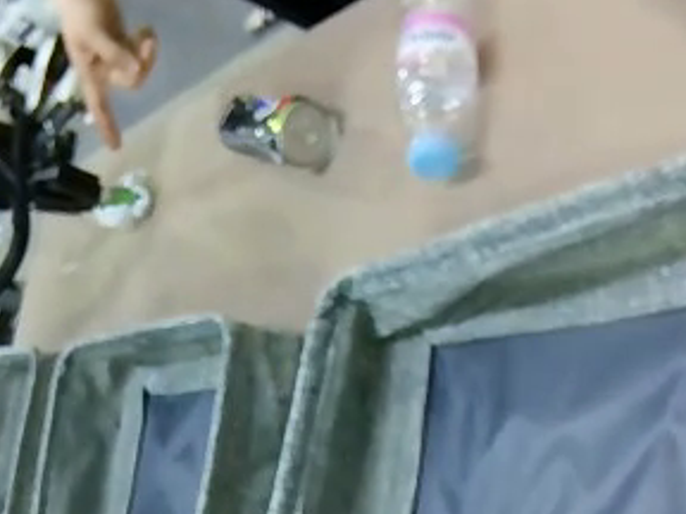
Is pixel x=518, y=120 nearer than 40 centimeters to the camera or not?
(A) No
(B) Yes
A
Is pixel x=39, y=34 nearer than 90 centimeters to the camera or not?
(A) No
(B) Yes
A
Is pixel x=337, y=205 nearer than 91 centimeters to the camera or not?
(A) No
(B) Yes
B
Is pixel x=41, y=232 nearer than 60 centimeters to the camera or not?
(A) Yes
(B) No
B
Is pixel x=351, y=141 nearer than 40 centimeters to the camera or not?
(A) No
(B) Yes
A
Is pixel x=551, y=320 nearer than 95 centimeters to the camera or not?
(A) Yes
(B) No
A
